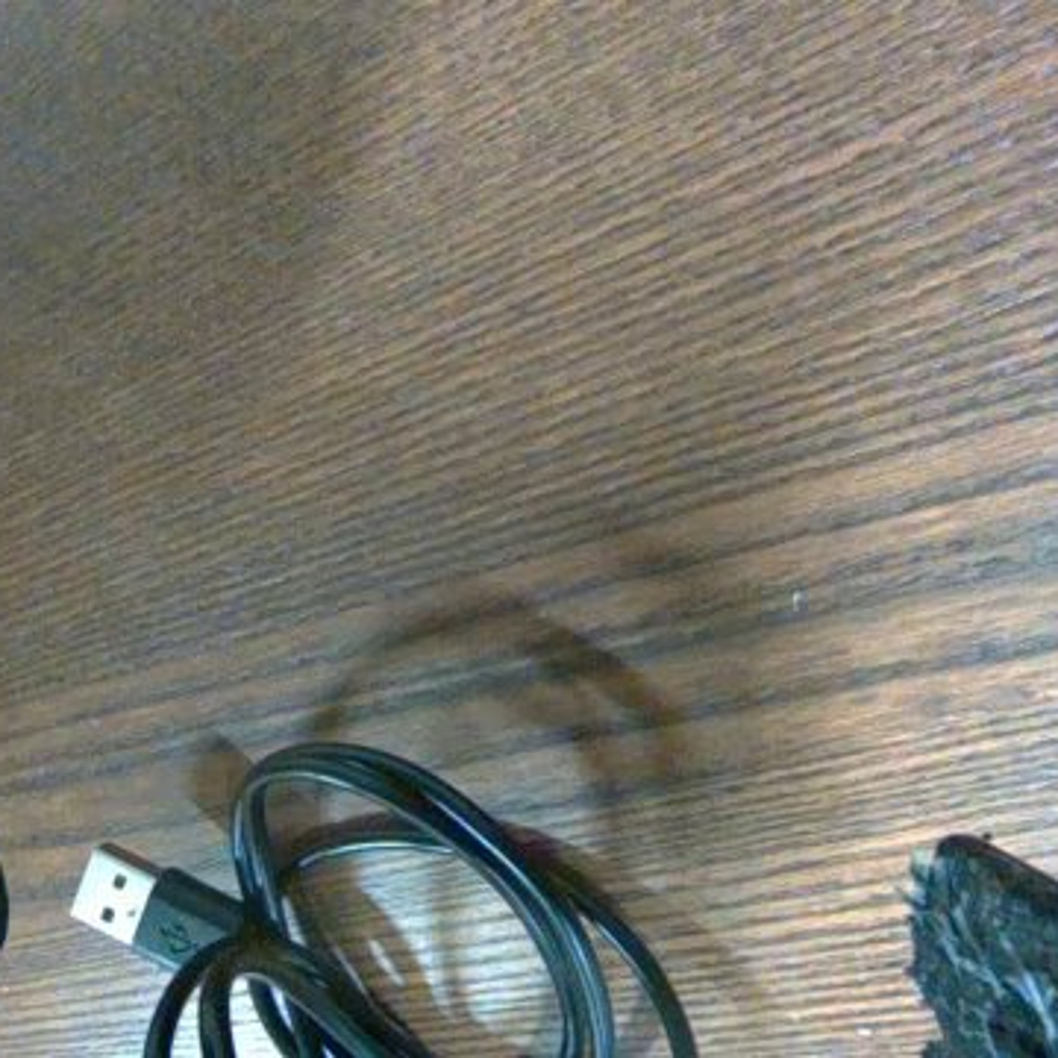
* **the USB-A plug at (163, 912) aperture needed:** 1.4 centimeters
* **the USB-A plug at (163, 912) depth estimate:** 15.1 centimeters
